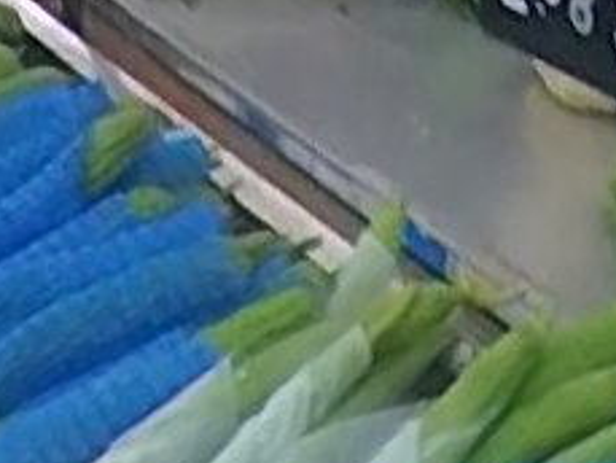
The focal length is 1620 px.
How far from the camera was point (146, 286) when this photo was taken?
1.256 m

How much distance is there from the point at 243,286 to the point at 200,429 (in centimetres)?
17.2

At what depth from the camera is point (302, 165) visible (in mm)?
1661

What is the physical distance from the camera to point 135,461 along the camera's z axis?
3.707 feet

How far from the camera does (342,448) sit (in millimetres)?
1123

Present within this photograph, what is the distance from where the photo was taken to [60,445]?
3.866ft

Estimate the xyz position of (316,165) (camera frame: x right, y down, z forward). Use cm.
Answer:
(0.9, -6.6, 163.6)

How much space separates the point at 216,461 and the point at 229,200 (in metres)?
0.370

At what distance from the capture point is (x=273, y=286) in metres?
1.281

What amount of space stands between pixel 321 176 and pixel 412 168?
203 millimetres

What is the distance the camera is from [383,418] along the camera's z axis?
1125 millimetres

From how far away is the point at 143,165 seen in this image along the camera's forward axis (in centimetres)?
140.8

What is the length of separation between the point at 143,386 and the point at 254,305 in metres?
0.121

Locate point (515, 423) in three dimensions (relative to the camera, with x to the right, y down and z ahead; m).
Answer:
(0.144, 0.133, 1.116)

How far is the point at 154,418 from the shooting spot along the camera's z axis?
45.12 inches

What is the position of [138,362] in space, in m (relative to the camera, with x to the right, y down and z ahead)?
(-0.123, 0.096, 1.198)
